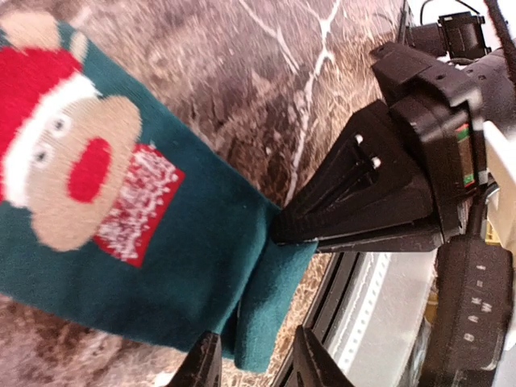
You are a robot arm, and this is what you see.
* **delta to the dark teal-green fabric sock located at (135, 238) (gripper frame):** 0.044 m left / 0.032 m up / 0.017 m forward
